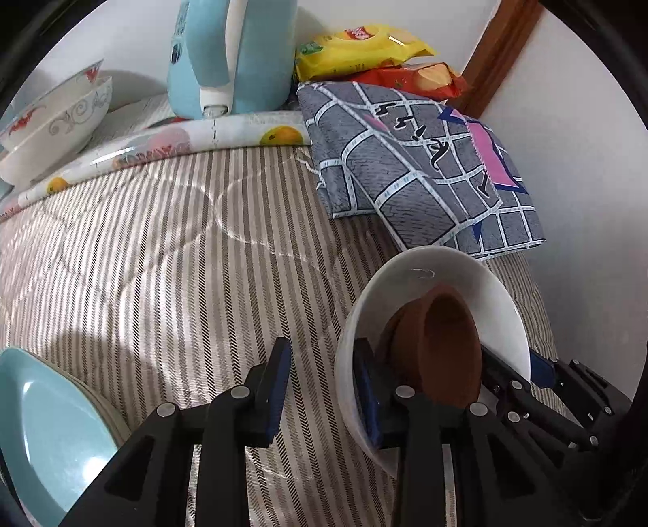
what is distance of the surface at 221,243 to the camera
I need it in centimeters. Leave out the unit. 15.9
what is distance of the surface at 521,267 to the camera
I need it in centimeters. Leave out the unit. 22.9
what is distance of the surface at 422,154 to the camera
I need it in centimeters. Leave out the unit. 18.5
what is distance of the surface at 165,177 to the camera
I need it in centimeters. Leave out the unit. 17.0
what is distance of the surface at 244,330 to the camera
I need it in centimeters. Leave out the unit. 13.9
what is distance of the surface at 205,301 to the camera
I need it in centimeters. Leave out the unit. 14.0
